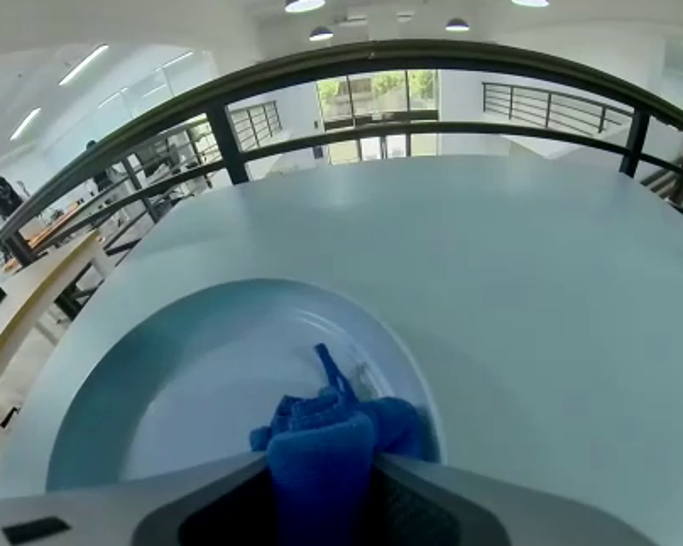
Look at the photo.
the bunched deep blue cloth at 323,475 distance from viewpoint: 6.7cm.
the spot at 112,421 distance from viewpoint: 12.8cm.
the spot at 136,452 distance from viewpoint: 11.8cm.
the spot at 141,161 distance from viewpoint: 249.4cm.
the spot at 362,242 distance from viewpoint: 29.3cm.
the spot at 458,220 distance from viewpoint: 31.2cm.
